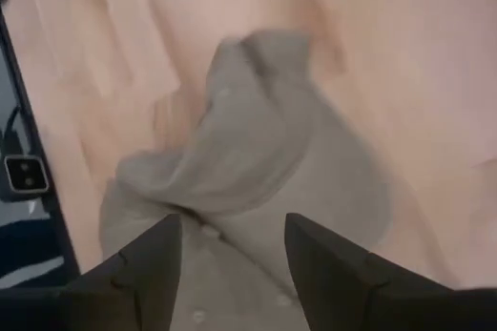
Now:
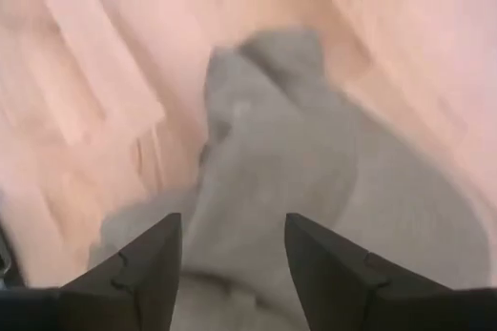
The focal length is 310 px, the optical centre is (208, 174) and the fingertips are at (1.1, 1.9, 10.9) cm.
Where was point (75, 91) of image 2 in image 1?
[112, 56]
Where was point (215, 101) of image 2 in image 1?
[208, 85]
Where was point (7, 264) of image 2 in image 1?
[47, 185]
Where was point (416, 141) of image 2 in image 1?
[364, 135]
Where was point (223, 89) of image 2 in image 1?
[218, 74]
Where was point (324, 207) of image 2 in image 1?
[272, 174]
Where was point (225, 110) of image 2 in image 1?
[215, 91]
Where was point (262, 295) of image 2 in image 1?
[225, 235]
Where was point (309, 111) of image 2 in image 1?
[277, 101]
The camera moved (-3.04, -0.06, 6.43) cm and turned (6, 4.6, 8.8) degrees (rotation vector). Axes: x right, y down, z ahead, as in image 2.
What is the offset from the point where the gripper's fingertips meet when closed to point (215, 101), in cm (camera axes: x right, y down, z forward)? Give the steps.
Match in image 1: (208, 85)
Lens distortion: small
With the camera's turn undone = (208, 85) rotated by (-6, -4.6, -8.8) degrees = (173, 122)
Parallax in x = 173 - 215 = -42 px
Pixels from centre = 173 - 208 = -35 px
Depth = (focal length · move right - pixels from centre · move ahead) / parallax = (310 · (-3.04) - (-35) · 6.43) / (-42) = (-942.4 - (-225.05)) / (-42) = -717.35 / (-42) = 17.1 cm
Right of the camera = (x - centre x) · depth / focal length = (215 - 208) · 17.1 / 310 = 0.4 cm
Down from the camera = (y - centre y) · depth / focal length = (101 - 174) · 17.1 / 310 = -4.0 cm
From the fingertips = (right, down, depth) - fingertips = (0.4, -4.0, 17.1) - (1.1, 1.9, 10.9) = (-0.7, -5.9, 6.2) cm
Would closing now pinch that exact spot? no
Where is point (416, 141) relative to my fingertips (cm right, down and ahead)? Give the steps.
Match in image 1: (364, 135)
Lens distortion: small
With the camera's turn undone = (364, 135) rotated by (-6, -4.6, -8.8) degrees = (328, 148)
Parallax in x = 328 - 416 = -88 px
Pixels from centre = 328 - 208 = 120 px
Depth = (focal length · move right - pixels from centre · move ahead) / parallax = (310 · (-3.04) - 120 · 6.43) / (-88) = (-942.4 - 771.6) / (-88) = -1714 / (-88) = 19.5 cm
Right of the camera ≈ 13.3 cm
Down from the camera ≈ -2.0 cm
From the fingertips = (right, down, depth) - fingertips = (13.3, -2.0, 19.5) - (1.1, 1.9, 10.9) = (12.2, -3.9, 8.6) cm
Would closing now pinch that exact spot? no
